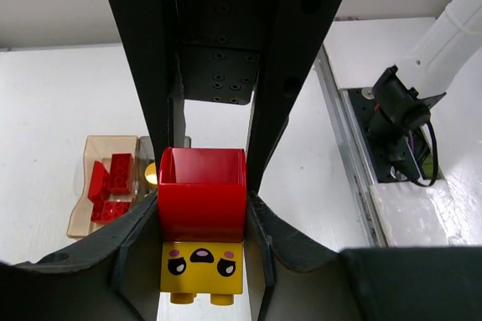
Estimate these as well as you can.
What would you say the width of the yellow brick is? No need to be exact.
2 centimetres
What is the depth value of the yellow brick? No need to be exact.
12 centimetres
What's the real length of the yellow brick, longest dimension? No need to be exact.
3 centimetres
